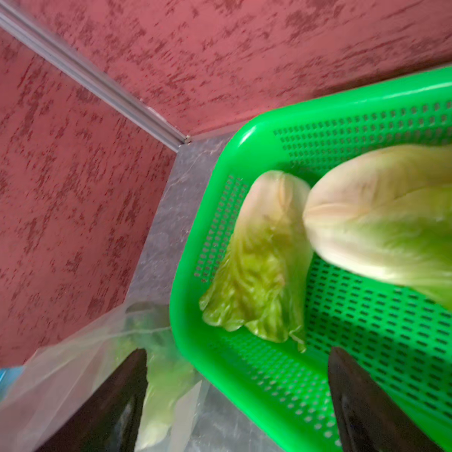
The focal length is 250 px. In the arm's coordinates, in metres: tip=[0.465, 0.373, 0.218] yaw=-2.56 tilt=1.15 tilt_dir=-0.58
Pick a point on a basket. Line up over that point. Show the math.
Basket: at (423, 371)
Where the gripper would land: (381, 377)
Offset right in the image ≈ 0.032 m
Offset up in the image ≈ 0.004 m
Image right, in the arm's axes = (cos(yaw), sin(yaw)) = (cos(-2.56), sin(-2.56)) = (-0.836, -0.549)
Image up, in the arm's axes = (-sin(yaw), cos(yaw)) = (0.549, -0.836)
Move = offset right × image right + offset up × image up = 0.032 × (-0.836, -0.549) + 0.004 × (0.549, -0.836) = (-0.025, -0.021) m
New position = tip + move = (0.465, 0.373) + (-0.025, -0.021) = (0.440, 0.352) m
Distance to move = √((-0.025)² + (-0.021)²) = 0.033 m
Lined up already (within 0.02 m)? 0.033 ≥ 0.02, so no
